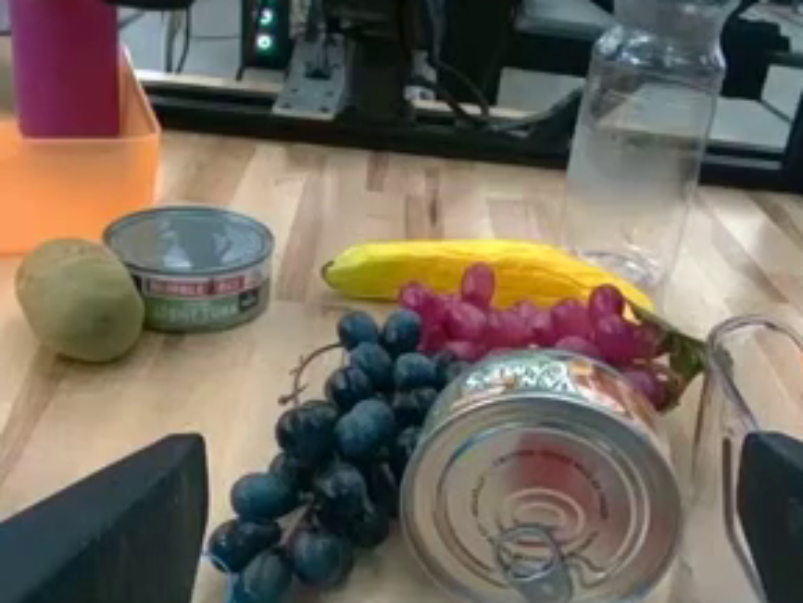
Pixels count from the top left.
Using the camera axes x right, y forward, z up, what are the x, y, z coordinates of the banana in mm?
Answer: 74, 466, 18
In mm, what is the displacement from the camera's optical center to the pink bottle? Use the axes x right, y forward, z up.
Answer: -179, 485, 155
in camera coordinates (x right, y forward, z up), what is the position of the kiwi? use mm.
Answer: -139, 390, 8
